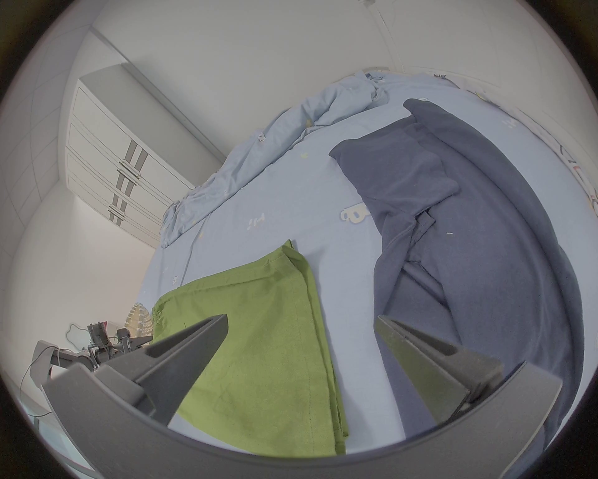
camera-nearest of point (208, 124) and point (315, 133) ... Point (315, 133)
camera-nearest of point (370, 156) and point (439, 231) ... Point (439, 231)
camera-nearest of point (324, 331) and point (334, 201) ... Point (324, 331)
